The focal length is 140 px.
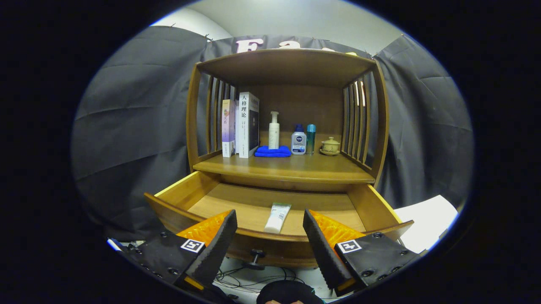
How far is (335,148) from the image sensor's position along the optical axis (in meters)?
0.527

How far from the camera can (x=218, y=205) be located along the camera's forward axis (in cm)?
35.3

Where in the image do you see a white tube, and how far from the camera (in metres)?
[277, 217], 0.298 metres

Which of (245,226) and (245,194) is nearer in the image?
(245,226)

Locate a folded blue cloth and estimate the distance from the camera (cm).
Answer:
(272, 151), 50.9 cm

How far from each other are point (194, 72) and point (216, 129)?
0.882ft

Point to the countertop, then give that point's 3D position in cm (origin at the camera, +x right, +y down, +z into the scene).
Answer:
[287,168], at (4.0, 3.6, 38.7)

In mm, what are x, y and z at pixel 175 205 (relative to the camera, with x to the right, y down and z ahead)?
(-246, 138, 264)

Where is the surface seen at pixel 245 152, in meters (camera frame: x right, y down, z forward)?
(-0.098, -0.022, 0.485)

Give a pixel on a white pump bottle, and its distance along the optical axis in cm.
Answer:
[274,131], 55.0 cm

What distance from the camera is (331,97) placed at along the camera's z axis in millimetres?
561

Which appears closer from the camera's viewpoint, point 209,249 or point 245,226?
point 209,249

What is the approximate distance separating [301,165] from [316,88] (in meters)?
0.449

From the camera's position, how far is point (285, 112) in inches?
24.43

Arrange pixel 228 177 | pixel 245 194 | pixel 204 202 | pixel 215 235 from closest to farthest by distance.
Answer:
pixel 215 235 < pixel 204 202 < pixel 245 194 < pixel 228 177

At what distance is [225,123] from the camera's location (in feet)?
1.512

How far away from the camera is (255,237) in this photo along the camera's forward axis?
0.138m

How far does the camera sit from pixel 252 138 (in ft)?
1.718

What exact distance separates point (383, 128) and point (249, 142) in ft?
1.415

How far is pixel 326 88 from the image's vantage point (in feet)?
1.811

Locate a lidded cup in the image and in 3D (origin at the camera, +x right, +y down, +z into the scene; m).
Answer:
[330, 146], at (0.230, -0.053, 0.528)

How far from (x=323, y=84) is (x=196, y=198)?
713mm
